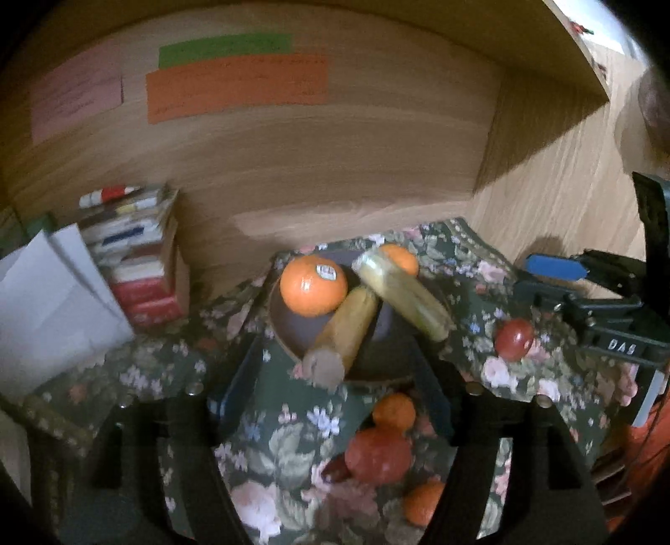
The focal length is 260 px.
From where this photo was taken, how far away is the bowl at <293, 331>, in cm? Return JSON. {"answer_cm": 24.0}
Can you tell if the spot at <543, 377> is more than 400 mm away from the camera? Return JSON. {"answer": false}
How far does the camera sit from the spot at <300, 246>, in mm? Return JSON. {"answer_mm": 374}
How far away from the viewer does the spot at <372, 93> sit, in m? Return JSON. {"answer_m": 0.267}
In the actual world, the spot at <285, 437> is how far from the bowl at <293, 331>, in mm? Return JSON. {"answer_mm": 101}
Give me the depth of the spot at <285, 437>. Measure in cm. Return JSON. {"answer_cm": 17.2}
